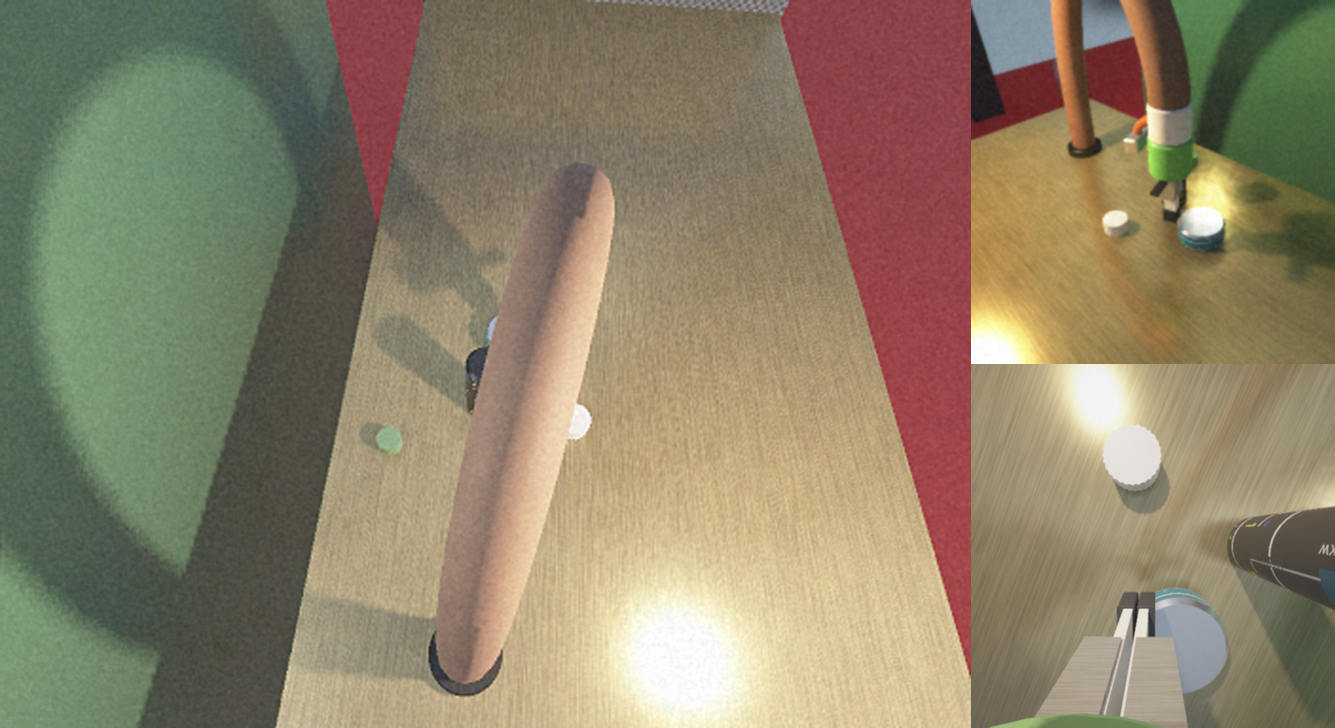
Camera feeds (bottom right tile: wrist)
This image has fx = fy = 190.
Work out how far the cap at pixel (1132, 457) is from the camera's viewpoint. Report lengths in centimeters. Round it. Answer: 15
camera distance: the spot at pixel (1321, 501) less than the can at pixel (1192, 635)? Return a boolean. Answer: False
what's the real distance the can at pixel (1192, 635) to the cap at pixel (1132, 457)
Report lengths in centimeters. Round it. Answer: 15
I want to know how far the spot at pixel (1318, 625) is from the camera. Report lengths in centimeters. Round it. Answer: 19
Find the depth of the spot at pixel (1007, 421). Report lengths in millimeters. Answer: 171
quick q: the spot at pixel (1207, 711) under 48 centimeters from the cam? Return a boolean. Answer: True
